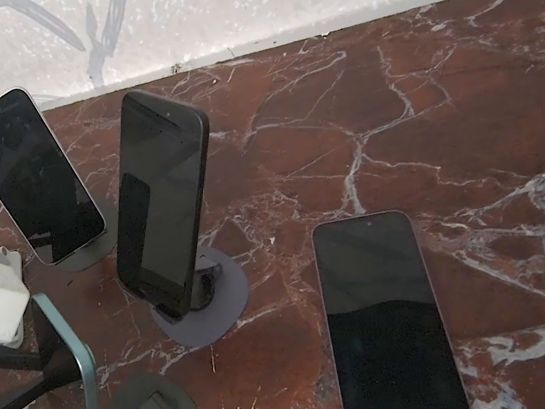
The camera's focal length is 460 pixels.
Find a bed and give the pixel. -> I can't spot any bed.
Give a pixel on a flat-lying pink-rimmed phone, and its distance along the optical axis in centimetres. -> x=387, y=316, 36 cm
